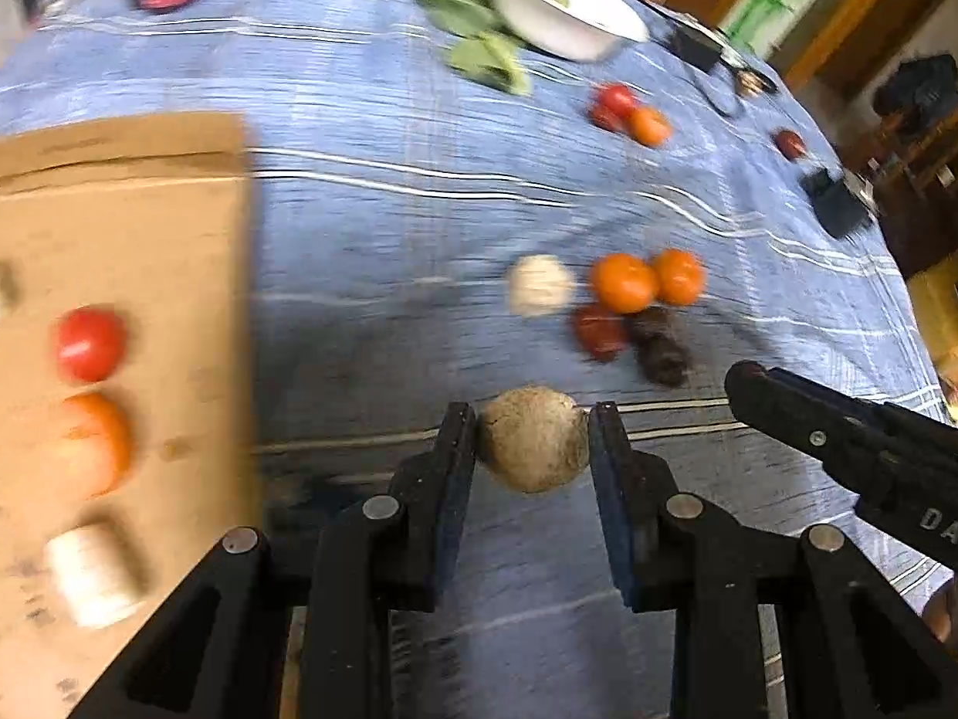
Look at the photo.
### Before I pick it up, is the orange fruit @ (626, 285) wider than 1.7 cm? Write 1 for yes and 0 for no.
1

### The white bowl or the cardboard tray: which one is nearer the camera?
cardboard tray

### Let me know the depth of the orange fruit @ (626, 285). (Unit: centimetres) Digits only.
23.8

